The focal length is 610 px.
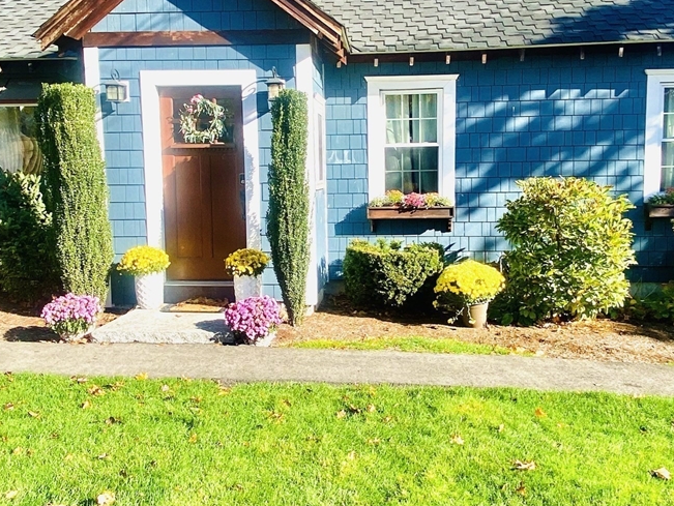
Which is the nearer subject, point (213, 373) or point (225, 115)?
point (213, 373)

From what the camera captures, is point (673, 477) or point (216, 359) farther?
point (216, 359)

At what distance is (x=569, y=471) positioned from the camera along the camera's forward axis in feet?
12.3

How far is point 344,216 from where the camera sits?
8.97 metres

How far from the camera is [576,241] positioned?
7354 mm

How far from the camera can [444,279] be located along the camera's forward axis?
7.55 metres

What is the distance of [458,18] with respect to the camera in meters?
8.93

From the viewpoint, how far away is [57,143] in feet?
22.6

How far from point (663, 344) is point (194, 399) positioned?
529 cm

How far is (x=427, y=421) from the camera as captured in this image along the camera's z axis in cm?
446

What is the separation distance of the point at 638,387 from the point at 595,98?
493cm

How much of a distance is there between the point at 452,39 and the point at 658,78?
9.82ft

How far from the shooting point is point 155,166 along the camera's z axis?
770 centimetres

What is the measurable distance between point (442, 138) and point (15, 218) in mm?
5968

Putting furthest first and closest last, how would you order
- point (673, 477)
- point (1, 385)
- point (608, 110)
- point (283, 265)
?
1. point (608, 110)
2. point (283, 265)
3. point (1, 385)
4. point (673, 477)

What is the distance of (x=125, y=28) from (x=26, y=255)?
3.20m

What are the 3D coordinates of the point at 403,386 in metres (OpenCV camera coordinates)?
(0.57, 1.13, 5.19)

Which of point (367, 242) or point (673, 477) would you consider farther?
point (367, 242)

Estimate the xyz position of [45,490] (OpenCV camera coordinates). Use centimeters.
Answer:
(-168, 137, 363)

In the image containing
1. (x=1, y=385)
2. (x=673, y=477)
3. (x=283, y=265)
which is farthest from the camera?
(x=283, y=265)

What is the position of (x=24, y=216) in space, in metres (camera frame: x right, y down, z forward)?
(-4.14, -0.49, 8.20)

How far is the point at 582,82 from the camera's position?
860 centimetres

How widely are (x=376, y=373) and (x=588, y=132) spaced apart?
537 centimetres
